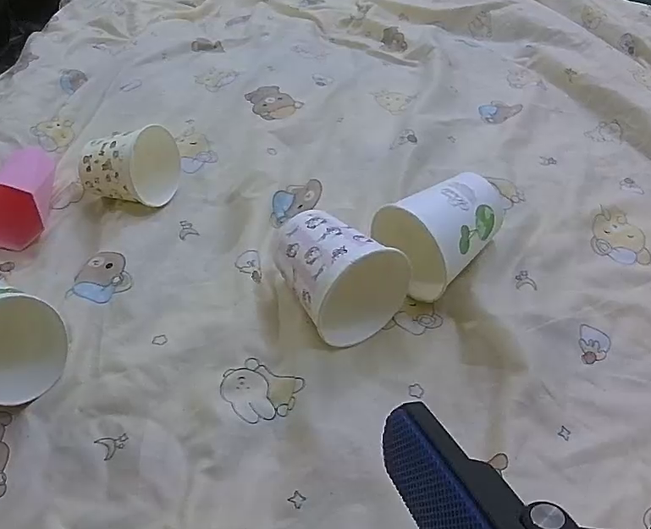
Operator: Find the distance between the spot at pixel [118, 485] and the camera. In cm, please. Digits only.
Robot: 24.6
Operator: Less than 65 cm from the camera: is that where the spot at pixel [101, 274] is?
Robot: Yes
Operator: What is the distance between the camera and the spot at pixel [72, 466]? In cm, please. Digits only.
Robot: 25.1
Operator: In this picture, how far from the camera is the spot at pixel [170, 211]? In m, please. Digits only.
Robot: 0.421
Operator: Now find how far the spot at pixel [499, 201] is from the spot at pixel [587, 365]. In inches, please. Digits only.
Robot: 5.0
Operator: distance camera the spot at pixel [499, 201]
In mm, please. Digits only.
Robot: 361
